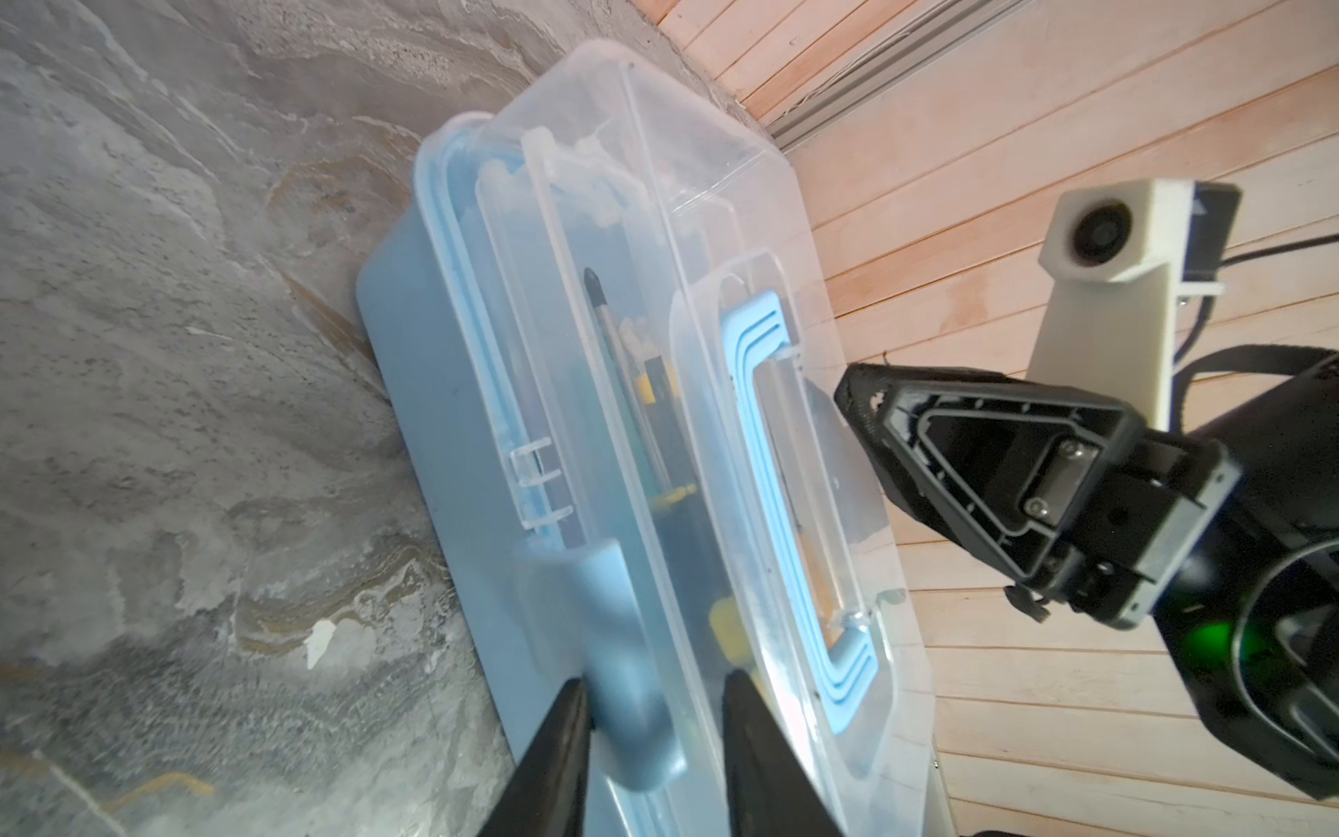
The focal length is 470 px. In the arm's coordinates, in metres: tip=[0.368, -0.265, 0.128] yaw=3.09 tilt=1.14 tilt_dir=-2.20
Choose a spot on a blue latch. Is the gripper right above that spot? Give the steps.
Blue latch: at (616, 637)
Where the gripper would land: (649, 703)
Offset right in the image ≈ -0.007 m
Offset up in the image ≈ 0.012 m
Image right, in the arm's axes = (cos(yaw), sin(yaw)) = (cos(3.09), sin(3.09)) = (-0.999, 0.052)
Image up, in the arm's axes = (-sin(yaw), cos(yaw)) = (-0.052, -0.999)
Move = offset right × image right + offset up × image up = -0.007 × (-0.999, 0.052) + 0.012 × (-0.052, -0.999) = (0.006, -0.012) m
Target = tip + move = (0.368, -0.265) + (0.006, -0.012) = (0.374, -0.277) m
Distance to move = √(0.006² + (-0.012)²) = 0.013 m
Lined up (within 0.02 m)? 0.013 < 0.02, so yes
